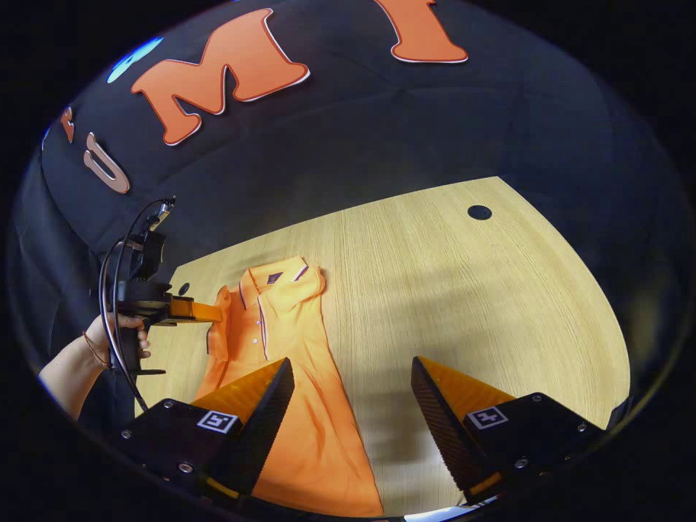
Tell me the distance from the camera to the spot at (362, 131). Use centimetres.
Answer:
The distance from the camera to the spot at (362, 131) comes out to 42.1 centimeters.
The shirt at (294, 406) from the spot at (446, 290), distance? Use centimetres. Don't guess: give "not visible" if it isn't shown.
Answer:
Between the shirt at (294, 406) and the spot at (446, 290), the distance is 30.9 centimeters.
